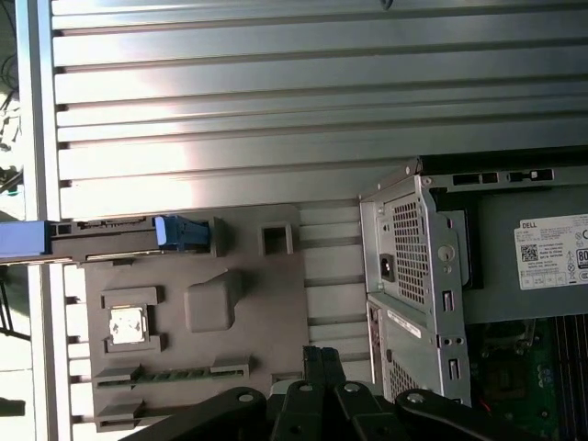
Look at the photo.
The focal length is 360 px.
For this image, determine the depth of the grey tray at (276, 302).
About 14.5 inches.
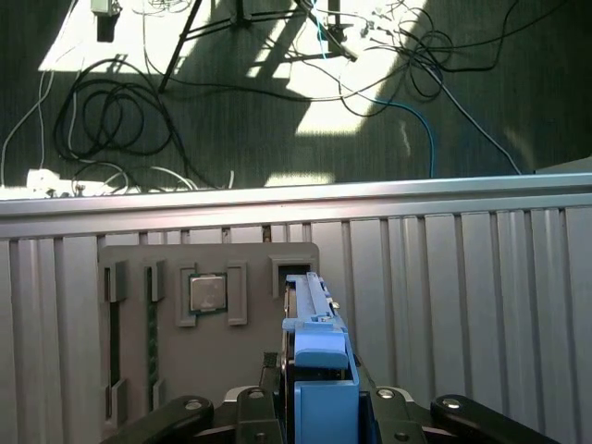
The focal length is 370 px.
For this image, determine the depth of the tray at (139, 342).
About 13.3 inches.
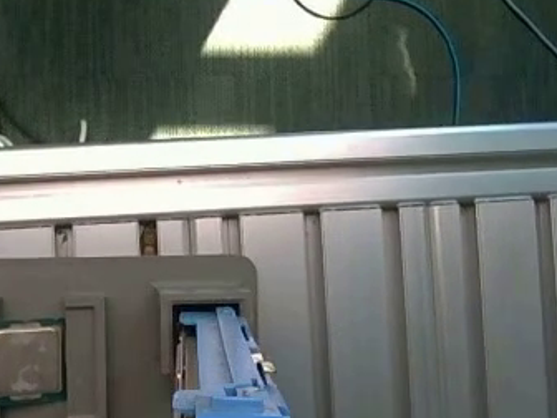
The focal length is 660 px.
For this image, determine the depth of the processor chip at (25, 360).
About 10.9 inches.
